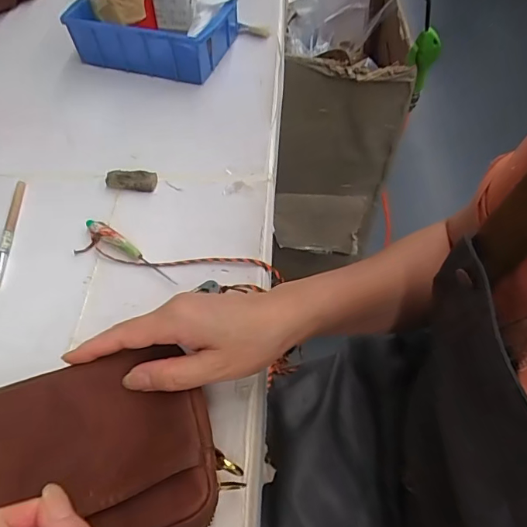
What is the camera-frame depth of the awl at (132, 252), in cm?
41.1
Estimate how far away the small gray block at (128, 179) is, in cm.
46.7
